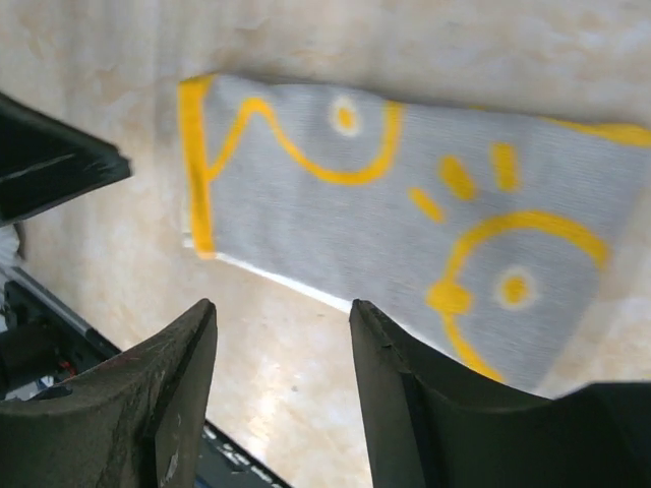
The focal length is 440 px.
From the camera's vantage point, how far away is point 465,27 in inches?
8.24

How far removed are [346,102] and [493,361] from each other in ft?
0.46

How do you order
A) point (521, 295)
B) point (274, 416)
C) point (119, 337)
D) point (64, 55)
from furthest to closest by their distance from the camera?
1. point (119, 337)
2. point (64, 55)
3. point (274, 416)
4. point (521, 295)

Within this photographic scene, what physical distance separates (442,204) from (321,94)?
0.274 feet

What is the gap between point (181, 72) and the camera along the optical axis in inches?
11.87

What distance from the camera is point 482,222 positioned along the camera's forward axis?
7.77 inches

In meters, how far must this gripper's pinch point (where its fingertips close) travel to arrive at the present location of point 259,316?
0.17

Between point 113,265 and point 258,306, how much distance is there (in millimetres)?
170

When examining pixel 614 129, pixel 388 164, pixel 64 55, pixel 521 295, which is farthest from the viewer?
pixel 64 55

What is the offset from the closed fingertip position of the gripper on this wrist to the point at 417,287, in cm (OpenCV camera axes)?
(6.0, 0.1, 7.9)

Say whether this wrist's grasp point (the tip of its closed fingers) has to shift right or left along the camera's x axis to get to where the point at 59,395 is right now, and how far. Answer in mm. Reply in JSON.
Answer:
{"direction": "left", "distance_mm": 30}

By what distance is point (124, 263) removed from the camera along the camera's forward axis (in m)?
0.38

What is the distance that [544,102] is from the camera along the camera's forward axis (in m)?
0.20

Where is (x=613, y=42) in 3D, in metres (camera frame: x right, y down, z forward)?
(0.116, -0.082, 0.184)

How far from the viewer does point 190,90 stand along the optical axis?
256mm

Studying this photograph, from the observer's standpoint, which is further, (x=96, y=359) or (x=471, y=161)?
(x=96, y=359)

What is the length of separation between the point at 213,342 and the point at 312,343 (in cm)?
16.1

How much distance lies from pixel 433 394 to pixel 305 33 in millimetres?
231

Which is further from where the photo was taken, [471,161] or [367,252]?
[367,252]

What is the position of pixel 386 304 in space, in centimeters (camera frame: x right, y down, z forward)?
(3.2, 3.3, 24.1)

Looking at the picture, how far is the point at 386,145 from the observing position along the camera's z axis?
0.698 ft

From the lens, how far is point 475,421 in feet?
0.17

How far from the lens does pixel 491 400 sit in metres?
0.07

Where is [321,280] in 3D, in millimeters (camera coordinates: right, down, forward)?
(-3, 21, 262)

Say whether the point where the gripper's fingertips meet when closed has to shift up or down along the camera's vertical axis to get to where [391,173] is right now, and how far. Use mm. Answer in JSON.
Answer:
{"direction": "up", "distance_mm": 56}

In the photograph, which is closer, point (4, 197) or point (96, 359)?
point (4, 197)

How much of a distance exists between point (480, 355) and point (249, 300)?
16.8 cm
